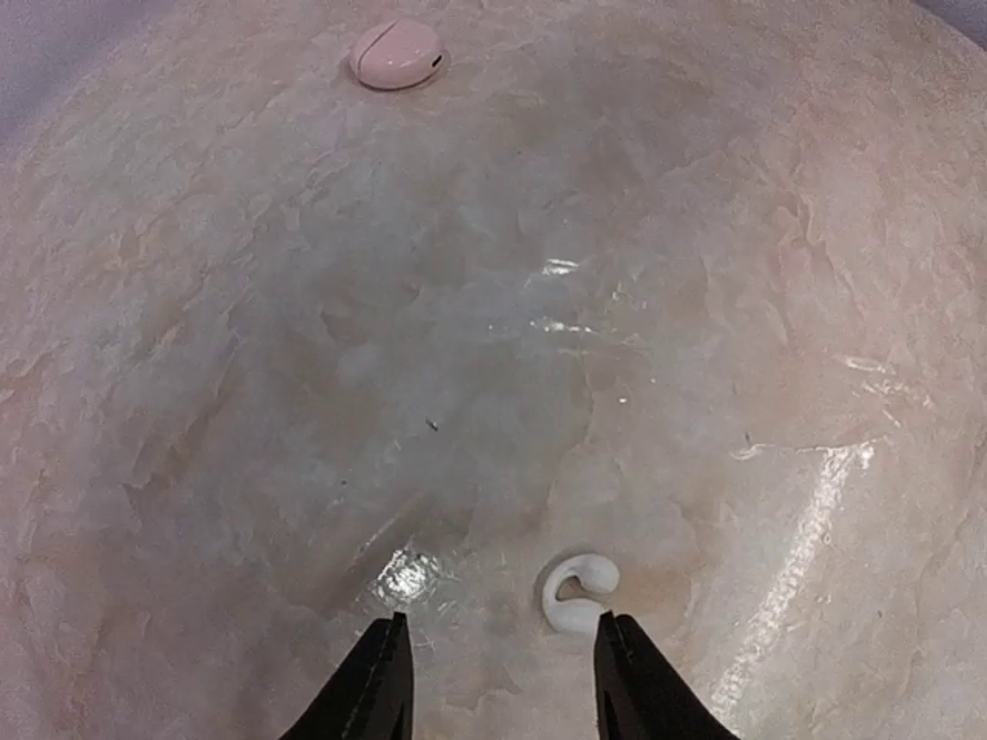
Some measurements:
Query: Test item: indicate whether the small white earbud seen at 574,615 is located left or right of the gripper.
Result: right
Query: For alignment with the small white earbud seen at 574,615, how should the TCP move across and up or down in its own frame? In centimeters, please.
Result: right by 2.5, then down by 5.7
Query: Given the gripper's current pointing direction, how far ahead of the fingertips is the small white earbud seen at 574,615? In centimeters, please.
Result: 5.0
